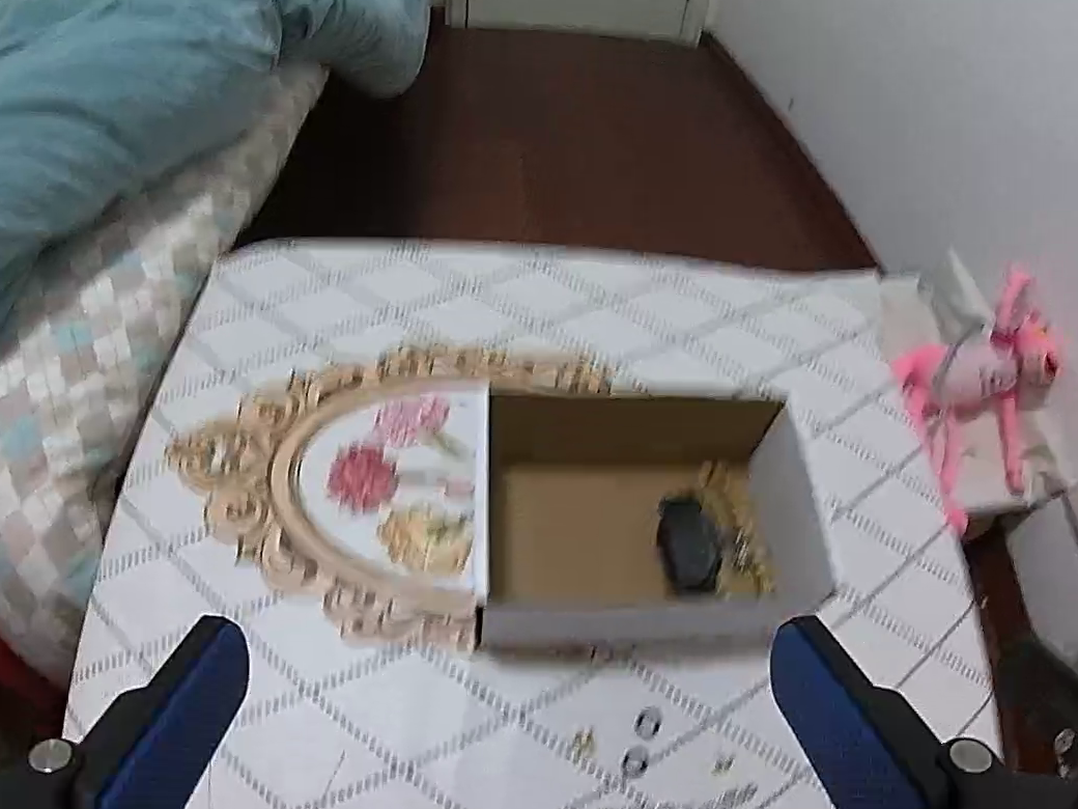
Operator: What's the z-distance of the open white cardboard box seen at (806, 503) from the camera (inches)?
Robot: 12.5 in
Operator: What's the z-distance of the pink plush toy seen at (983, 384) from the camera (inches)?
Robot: 28.5 in
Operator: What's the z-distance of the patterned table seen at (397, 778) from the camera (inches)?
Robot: 11.1 in
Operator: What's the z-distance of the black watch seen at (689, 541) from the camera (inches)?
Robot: 12.1 in
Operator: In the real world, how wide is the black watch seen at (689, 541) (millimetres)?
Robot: 34 mm
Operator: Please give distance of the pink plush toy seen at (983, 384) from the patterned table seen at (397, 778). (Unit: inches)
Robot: 35.2 in
